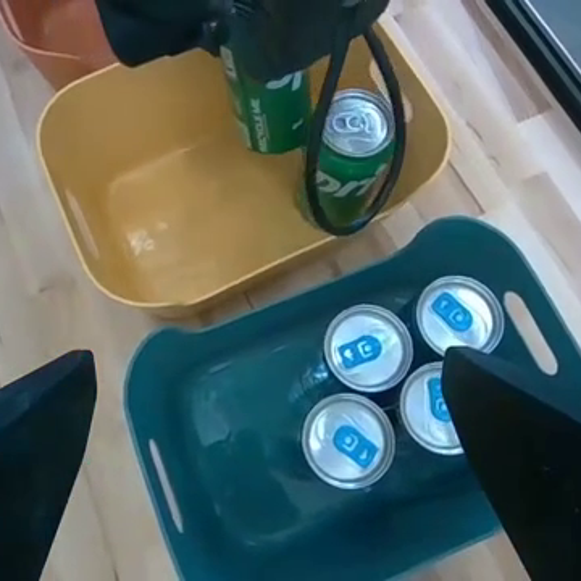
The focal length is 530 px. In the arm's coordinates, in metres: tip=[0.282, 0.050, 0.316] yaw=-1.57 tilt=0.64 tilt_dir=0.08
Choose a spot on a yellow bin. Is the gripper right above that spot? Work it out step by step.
Yellow bin: pixel (202, 210)
Spot straight below the gripper: (268, 421)
Error right in the image ≈ -0.057 m
Error up in the image ≈ 0.186 m
Image right, in the arm's axes = (cos(yaw), sin(yaw)) = (cos(-1.57), sin(-1.57)) = (0.001, -1.000)
Image up, in the arm's axes = (-sin(yaw), cos(yaw)) = (1.000, 0.001)
Move = error right · image right + error up · image up = -0.057 · (0.001, -1.000) + 0.186 · (1.000, 0.001) = (0.186, 0.057) m
Target = tip + move = (0.282, 0.050) + (0.186, 0.057) = (0.468, 0.107) m
Distance to move = √(0.186² + 0.057²) = 0.195 m
Lined up (within 0.02 m)? 0.195 ≥ 0.02, so no
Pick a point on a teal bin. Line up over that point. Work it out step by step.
Teal bin: pixel (202, 468)
Spot straight below the gripper: (268, 421)
Error right in the image ≈ -0.053 m
Error up in the image ≈ -0.036 m
Image right, in the arm's axes = (cos(yaw), sin(yaw)) = (cos(-1.57), sin(-1.57)) = (0.001, -1.000)
Image up, in the arm's axes = (-sin(yaw), cos(yaw)) = (1.000, 0.001)
Move = error right · image right + error up · image up = -0.053 · (0.001, -1.000) + (-0.036) · (1.000, 0.001) = (-0.036, 0.053) m
Target = tip + move = (0.282, 0.050) + (-0.036, 0.053) = (0.246, 0.103) m
Distance to move = √((-0.036)² + 0.053²) = 0.064 m
Lined up before the move (within 0.02 m)? 0.064 ≥ 0.02, so no
